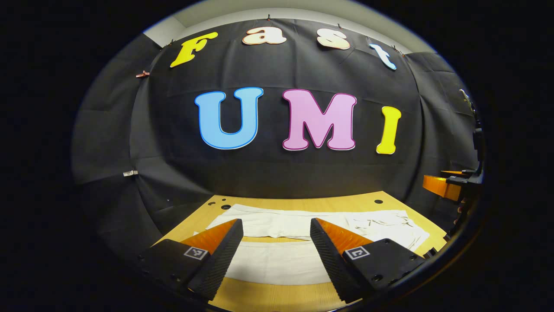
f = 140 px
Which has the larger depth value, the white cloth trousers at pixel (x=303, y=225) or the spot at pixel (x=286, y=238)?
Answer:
The white cloth trousers at pixel (x=303, y=225) is deeper.
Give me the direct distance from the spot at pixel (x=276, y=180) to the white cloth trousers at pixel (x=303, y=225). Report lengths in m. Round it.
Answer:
Looks like 0.29 meters.
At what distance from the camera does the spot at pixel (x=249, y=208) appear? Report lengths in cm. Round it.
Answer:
Estimated at 66 centimeters.
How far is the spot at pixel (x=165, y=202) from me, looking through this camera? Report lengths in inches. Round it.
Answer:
25 inches from the camera.
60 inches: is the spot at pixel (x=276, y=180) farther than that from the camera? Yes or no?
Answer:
no
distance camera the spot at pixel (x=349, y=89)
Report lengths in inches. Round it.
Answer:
About 20 inches from the camera.
